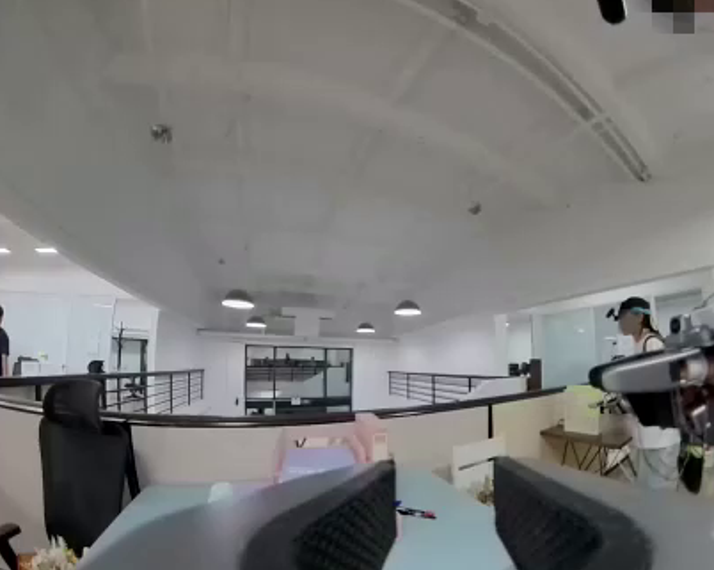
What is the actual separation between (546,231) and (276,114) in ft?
12.586

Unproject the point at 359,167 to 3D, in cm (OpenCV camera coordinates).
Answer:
(-1.0, -144.2, 327.9)

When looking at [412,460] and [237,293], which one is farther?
[237,293]

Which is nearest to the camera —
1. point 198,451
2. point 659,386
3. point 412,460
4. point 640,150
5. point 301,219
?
point 659,386

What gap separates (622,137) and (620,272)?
64.72 inches

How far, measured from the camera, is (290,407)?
679.8 cm

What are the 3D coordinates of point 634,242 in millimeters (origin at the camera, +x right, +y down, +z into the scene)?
(3256, -691, 2124)

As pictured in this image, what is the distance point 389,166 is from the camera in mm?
3199

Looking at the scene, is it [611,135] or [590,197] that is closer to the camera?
[611,135]

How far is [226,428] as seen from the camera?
3.224 ft

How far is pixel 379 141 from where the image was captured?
2856mm

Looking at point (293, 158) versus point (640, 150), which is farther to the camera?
point (293, 158)

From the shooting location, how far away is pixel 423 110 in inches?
93.90

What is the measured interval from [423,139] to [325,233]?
2358 millimetres

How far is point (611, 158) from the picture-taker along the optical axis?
213.3 centimetres

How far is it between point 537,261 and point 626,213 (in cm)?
148.2

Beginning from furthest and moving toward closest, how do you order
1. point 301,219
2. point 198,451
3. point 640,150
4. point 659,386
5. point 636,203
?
point 301,219 → point 636,203 → point 640,150 → point 198,451 → point 659,386

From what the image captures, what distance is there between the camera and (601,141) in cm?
180.6

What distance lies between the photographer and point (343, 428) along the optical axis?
109.1 cm

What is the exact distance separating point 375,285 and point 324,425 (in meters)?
5.408

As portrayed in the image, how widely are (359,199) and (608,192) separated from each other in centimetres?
345.1

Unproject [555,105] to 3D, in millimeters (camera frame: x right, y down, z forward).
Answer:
(1707, -1818, 1877)

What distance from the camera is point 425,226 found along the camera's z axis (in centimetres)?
427.5
